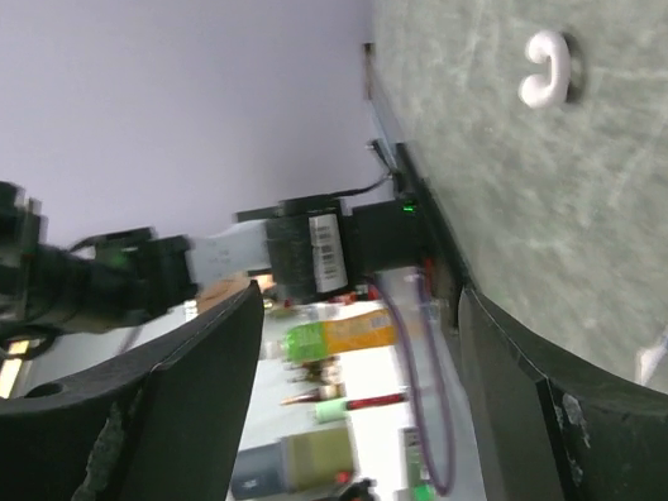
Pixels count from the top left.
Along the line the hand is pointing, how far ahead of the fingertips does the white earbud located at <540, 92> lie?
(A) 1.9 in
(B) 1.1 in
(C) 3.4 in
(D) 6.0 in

C

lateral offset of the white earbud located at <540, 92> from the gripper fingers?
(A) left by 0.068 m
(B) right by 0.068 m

B

